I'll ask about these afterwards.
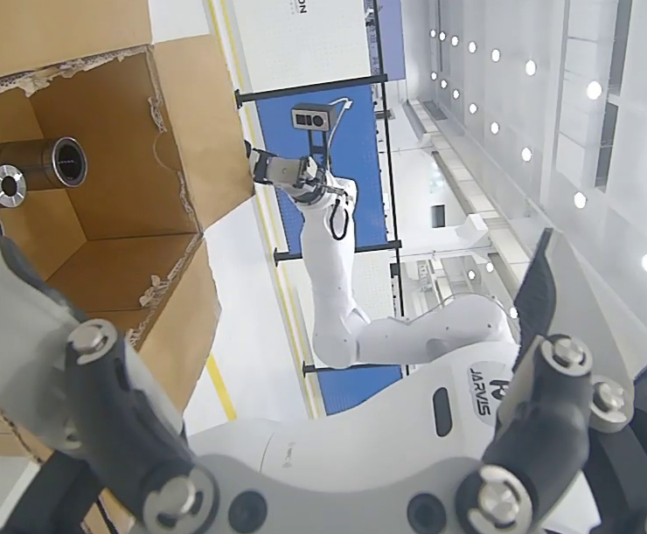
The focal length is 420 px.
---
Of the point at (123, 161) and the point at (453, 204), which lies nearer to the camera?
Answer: point at (123, 161)
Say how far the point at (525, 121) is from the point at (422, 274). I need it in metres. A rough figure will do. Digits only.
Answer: 3.2
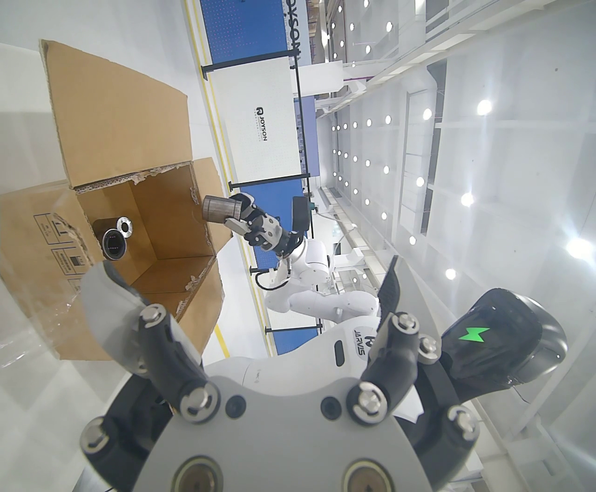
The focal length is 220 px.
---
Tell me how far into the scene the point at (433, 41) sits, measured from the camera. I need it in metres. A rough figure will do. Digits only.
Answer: 4.2
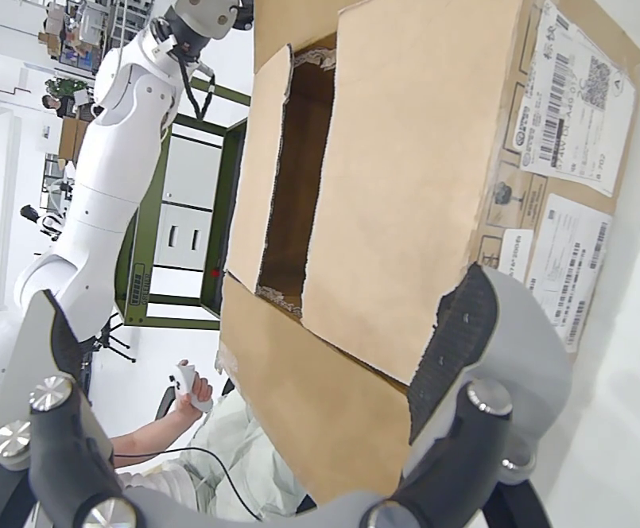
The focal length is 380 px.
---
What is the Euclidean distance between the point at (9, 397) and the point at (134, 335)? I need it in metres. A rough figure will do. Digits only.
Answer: 4.4
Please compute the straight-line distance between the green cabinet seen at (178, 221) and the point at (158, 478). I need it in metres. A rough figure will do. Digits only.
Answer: 1.4
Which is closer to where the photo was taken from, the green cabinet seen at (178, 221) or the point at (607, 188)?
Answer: point at (607, 188)
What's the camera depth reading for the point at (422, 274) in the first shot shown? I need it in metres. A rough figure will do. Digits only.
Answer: 7.3
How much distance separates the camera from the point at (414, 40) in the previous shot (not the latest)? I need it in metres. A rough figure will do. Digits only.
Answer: 4.8
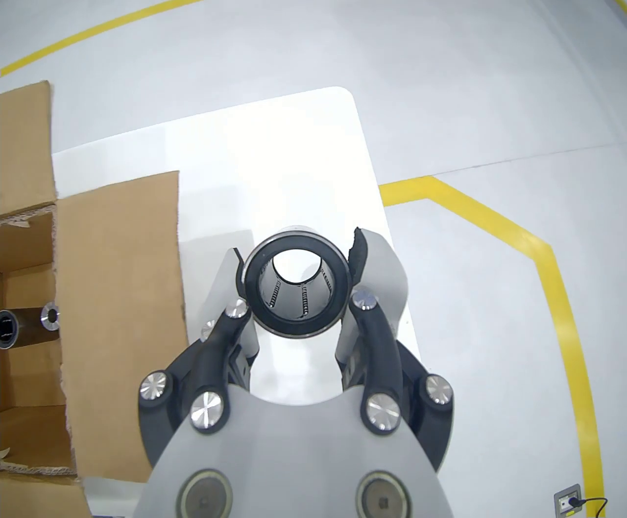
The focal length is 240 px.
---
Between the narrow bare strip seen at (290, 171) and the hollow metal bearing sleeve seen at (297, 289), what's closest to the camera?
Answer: hollow metal bearing sleeve
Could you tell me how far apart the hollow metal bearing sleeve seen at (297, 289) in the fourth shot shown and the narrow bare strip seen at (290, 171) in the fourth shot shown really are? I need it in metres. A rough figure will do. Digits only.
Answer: 0.3
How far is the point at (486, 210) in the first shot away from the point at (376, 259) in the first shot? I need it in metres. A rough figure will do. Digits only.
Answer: 4.7
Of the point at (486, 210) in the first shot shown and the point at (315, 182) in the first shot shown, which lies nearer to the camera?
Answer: point at (315, 182) in the first shot shown
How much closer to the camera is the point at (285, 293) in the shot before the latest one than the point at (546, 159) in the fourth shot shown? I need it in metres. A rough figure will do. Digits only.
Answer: 0.6
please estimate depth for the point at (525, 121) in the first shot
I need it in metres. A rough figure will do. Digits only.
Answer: 6.8
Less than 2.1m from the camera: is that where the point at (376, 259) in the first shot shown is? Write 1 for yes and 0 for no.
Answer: 0
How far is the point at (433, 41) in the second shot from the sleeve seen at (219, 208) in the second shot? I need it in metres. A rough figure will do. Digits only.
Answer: 6.4
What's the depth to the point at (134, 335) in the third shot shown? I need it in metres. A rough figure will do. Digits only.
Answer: 3.9
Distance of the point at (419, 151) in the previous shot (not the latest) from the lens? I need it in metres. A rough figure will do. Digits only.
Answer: 0.2
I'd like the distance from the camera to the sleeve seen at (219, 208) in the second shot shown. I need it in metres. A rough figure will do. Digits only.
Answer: 0.4
